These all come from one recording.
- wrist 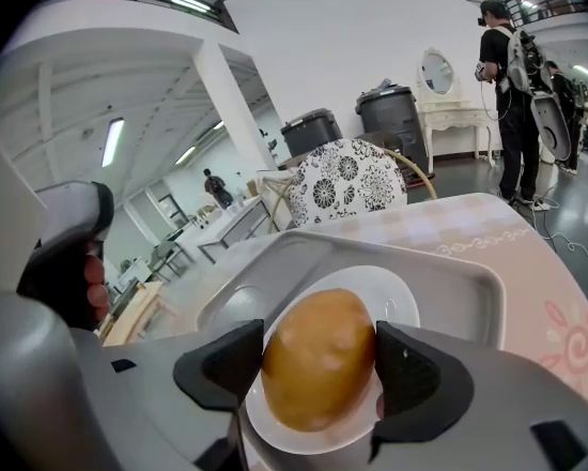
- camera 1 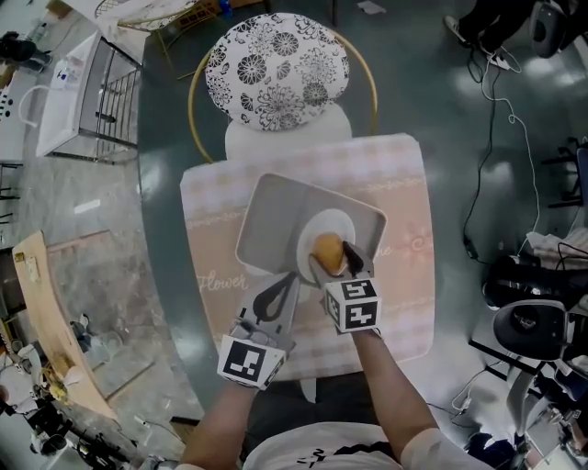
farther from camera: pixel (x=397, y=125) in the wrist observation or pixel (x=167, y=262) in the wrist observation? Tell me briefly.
That would be pixel (x=167, y=262) in the wrist observation.
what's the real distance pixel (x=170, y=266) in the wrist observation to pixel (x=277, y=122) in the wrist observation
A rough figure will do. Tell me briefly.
Roughly 4.5m.
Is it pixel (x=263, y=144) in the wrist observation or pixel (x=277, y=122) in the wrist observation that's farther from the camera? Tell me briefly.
Pixel (x=277, y=122) in the wrist observation is the farther one.
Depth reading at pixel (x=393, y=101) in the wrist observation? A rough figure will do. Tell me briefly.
1.0m.
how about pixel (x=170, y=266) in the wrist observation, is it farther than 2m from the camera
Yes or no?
Yes
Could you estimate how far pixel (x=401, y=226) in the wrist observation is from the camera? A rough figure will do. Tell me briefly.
Roughly 0.2m from the viewpoint.
